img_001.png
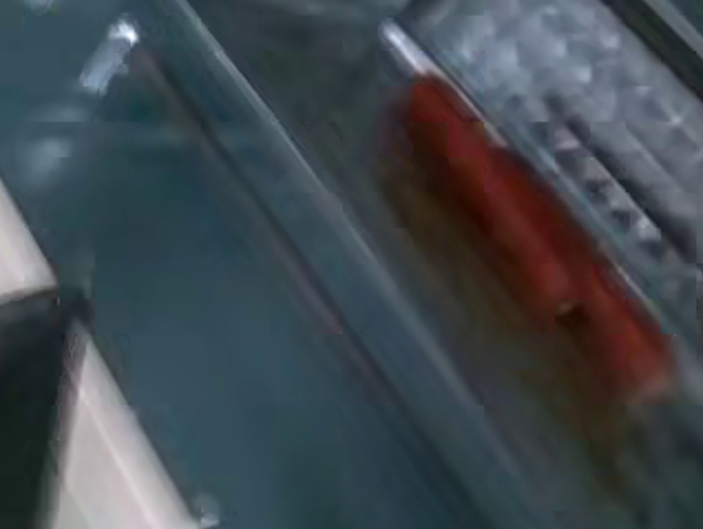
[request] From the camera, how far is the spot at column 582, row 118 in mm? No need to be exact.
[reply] roughly 358 millimeters
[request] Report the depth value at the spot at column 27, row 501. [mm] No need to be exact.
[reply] roughly 83 millimeters
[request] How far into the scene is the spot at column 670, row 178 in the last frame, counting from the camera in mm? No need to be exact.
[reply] roughly 341 millimeters
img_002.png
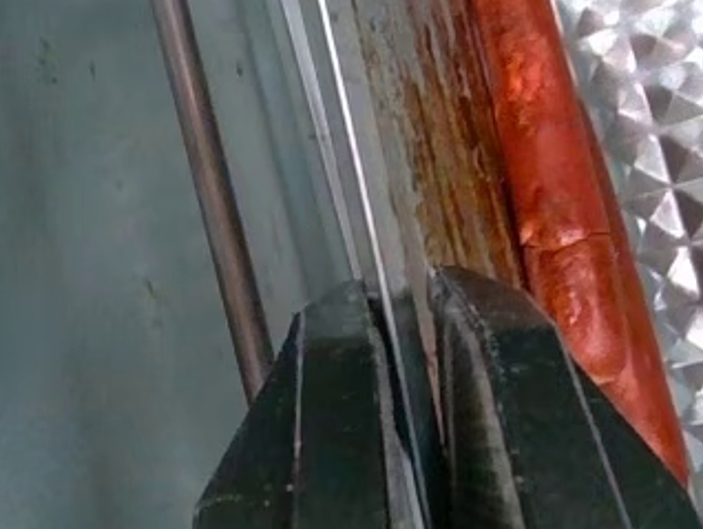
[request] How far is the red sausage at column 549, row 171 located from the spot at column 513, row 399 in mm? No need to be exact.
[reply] roughly 106 millimeters
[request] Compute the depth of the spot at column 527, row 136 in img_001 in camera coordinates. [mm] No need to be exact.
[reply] roughly 363 millimeters
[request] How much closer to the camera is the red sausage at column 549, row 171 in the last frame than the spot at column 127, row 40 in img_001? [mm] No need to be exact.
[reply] 116 millimeters
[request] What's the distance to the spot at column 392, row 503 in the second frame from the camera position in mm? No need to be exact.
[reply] roughly 66 millimeters
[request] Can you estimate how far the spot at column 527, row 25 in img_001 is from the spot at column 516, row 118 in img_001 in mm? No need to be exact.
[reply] roughly 41 millimeters
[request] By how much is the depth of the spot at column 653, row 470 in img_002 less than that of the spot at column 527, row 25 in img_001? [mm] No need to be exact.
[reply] 302 millimeters
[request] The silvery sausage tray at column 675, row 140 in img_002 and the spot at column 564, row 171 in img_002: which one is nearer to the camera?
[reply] the spot at column 564, row 171 in img_002
